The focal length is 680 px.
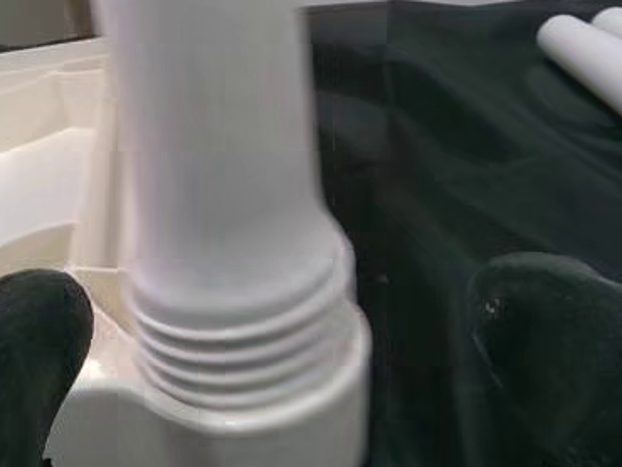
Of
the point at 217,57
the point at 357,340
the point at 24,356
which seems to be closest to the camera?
the point at 24,356

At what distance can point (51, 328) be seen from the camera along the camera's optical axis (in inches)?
3.25

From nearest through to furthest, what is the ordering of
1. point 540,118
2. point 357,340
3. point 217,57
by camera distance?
point 217,57 < point 357,340 < point 540,118

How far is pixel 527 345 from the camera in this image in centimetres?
9.1

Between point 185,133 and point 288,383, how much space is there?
0.053 metres

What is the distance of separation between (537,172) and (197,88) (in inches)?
8.22

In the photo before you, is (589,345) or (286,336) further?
(286,336)

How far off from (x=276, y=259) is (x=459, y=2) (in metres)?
0.415

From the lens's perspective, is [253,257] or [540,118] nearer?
[253,257]

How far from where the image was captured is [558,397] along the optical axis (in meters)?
0.083

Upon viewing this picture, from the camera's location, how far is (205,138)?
11.2 cm

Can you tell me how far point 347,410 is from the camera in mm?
142

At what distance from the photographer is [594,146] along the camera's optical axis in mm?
303

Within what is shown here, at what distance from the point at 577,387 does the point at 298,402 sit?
0.218 ft

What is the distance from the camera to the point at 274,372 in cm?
13.1

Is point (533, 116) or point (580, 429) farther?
point (533, 116)

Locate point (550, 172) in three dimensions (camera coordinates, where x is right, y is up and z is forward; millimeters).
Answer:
(95, 25, 286)

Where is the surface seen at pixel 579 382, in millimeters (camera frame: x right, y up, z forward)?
(29, -16, 79)

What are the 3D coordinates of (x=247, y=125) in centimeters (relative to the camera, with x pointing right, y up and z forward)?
(-1.1, 1.8, 11.2)

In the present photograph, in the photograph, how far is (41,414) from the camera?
78mm

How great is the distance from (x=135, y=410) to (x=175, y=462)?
0.014 meters

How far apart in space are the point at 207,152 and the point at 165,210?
1.5 centimetres

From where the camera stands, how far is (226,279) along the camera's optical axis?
124 mm
